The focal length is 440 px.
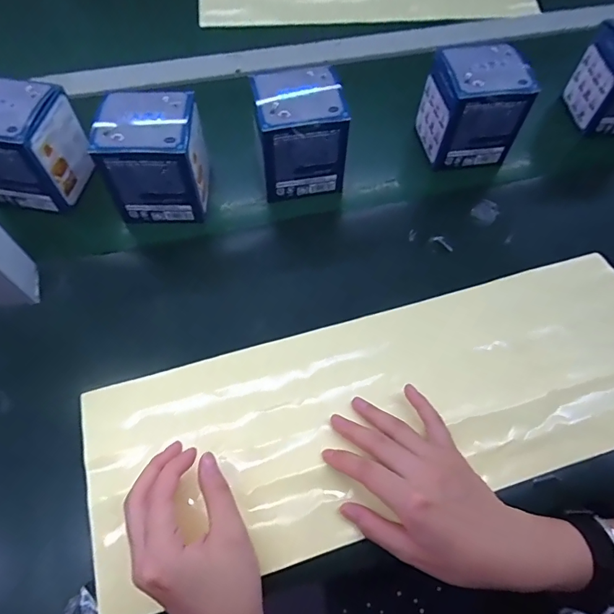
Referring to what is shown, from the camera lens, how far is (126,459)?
33.6 cm

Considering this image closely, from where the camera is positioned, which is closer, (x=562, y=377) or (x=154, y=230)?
(x=562, y=377)

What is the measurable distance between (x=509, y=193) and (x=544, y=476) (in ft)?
1.00

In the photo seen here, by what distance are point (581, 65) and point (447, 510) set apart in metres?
0.53

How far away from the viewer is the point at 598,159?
535 mm

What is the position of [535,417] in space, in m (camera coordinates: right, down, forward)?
(0.184, 0.089, 0.359)

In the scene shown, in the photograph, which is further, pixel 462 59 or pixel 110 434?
pixel 462 59

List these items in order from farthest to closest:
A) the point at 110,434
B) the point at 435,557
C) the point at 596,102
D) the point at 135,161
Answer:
the point at 596,102
the point at 135,161
the point at 110,434
the point at 435,557

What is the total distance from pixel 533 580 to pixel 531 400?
0.430ft

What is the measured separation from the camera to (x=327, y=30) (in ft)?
2.11

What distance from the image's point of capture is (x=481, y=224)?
1.500 ft

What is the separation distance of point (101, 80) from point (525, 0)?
2.005 ft

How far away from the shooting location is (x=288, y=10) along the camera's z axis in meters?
0.67

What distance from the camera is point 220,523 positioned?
27.2cm

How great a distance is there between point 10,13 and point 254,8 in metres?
0.40

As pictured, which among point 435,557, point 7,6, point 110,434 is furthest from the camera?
point 7,6

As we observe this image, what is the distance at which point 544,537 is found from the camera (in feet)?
0.99

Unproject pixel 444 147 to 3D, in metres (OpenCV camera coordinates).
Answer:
(0.146, -0.170, 0.473)

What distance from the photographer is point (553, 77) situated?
754 millimetres

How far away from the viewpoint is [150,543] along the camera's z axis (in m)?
0.25

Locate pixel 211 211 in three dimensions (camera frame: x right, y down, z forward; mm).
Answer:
(-99, -99, 464)

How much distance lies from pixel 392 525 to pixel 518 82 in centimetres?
41.1

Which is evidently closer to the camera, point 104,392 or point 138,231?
point 104,392
